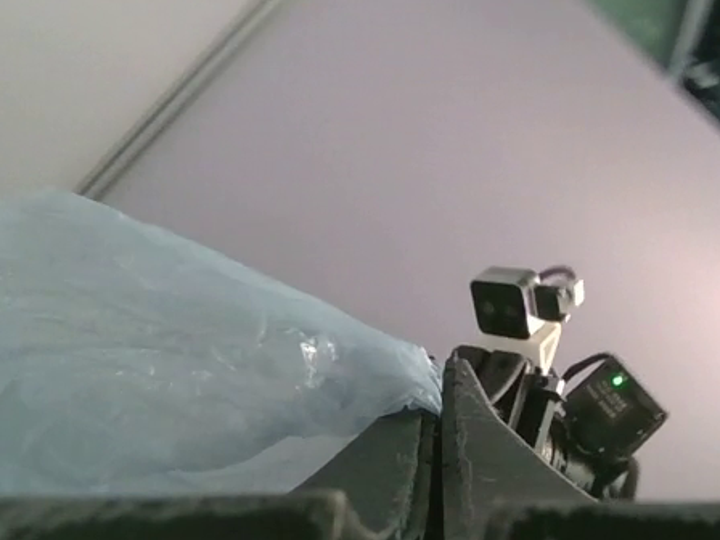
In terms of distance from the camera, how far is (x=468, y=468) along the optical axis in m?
0.083

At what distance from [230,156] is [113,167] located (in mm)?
183

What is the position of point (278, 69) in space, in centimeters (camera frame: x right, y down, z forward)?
(-11.6, -29.5, 104.8)

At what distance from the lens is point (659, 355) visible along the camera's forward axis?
0.851 meters

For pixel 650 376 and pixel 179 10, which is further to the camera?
pixel 179 10

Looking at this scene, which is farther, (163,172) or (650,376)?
(163,172)

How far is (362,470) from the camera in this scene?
86 mm

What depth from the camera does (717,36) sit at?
3.290 metres

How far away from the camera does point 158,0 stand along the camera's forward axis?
3.074ft

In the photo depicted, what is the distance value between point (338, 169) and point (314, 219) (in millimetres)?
79

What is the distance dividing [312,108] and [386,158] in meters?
0.137

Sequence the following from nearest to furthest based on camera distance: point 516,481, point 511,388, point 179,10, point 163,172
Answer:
point 516,481
point 511,388
point 179,10
point 163,172

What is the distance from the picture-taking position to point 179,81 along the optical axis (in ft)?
3.516

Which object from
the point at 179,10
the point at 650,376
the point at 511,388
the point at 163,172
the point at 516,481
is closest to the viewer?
the point at 516,481

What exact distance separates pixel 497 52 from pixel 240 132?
0.394 m

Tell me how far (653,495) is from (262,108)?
0.767 metres

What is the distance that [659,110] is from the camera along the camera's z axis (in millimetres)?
880

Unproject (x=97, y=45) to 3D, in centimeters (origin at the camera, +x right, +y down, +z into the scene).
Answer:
(-32.9, -28.4, 92.8)

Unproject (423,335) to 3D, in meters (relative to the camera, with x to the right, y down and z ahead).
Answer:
(0.089, 0.090, 0.946)

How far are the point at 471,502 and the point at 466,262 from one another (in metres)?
0.876

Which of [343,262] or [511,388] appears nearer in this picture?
[511,388]

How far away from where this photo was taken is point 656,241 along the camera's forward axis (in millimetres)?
865

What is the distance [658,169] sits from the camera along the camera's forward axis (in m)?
0.874
